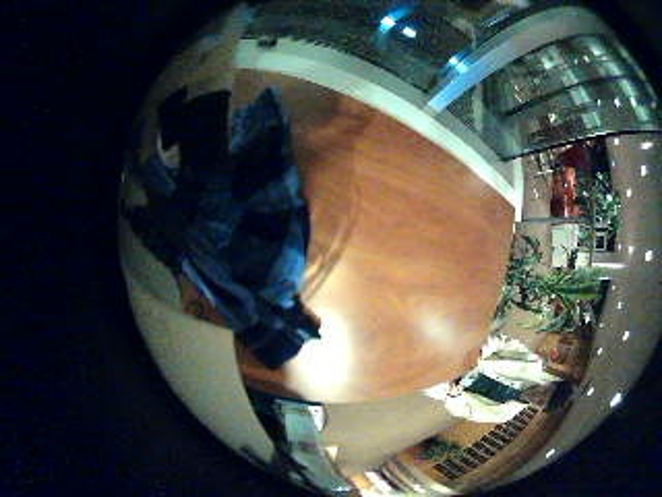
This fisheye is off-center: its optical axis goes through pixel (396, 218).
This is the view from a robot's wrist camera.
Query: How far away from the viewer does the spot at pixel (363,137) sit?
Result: Estimated at 24.1 cm.
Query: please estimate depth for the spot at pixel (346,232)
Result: The camera is 22.6 cm from the spot at pixel (346,232).
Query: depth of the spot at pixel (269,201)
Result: 17.1 cm.
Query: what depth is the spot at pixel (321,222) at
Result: 21.1 cm or so.
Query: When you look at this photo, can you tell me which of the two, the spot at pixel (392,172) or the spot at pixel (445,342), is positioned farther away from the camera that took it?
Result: I'd go with the spot at pixel (445,342).
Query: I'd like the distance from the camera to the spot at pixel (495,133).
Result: Roughly 91.6 cm.
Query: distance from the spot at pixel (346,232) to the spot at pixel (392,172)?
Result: 12.6 cm or so.
